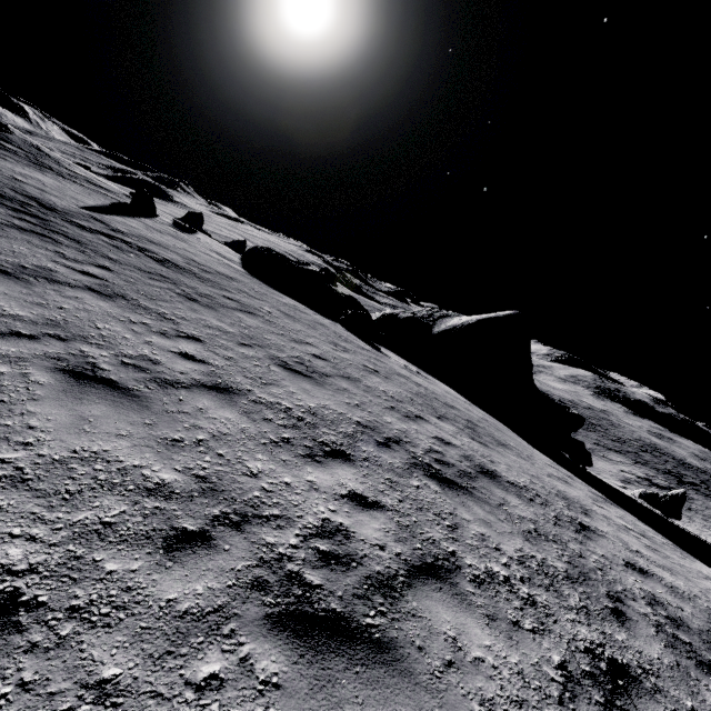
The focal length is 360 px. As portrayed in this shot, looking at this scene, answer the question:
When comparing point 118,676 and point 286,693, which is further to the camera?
point 286,693

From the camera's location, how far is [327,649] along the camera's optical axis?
9.13 ft

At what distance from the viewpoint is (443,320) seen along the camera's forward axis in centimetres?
2503

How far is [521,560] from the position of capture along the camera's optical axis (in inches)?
204

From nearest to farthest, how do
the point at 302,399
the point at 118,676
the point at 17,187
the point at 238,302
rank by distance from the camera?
1. the point at 118,676
2. the point at 302,399
3. the point at 238,302
4. the point at 17,187

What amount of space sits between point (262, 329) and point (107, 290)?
379cm

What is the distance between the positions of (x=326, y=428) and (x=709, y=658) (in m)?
6.35

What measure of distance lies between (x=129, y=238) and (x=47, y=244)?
5160mm

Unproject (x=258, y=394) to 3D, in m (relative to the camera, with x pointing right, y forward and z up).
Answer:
(-1.74, 6.37, -0.71)

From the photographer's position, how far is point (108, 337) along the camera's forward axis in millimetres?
5965

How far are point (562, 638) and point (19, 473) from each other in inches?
227

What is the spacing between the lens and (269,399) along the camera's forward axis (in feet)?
21.0

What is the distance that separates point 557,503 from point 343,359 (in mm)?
6777

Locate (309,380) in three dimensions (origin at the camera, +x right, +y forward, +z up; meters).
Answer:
(-1.06, 8.17, -0.57)

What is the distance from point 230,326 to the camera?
9.36 m

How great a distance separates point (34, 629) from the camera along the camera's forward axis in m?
2.16

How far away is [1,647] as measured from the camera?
2.03 meters

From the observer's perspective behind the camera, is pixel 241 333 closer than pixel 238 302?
Yes

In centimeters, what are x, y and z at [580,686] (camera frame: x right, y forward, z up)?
(223, 352, -327)

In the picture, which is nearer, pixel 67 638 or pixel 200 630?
pixel 67 638

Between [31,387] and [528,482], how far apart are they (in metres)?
9.60

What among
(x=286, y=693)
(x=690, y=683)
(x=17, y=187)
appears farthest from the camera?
(x=17, y=187)

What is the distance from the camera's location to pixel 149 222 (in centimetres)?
1900
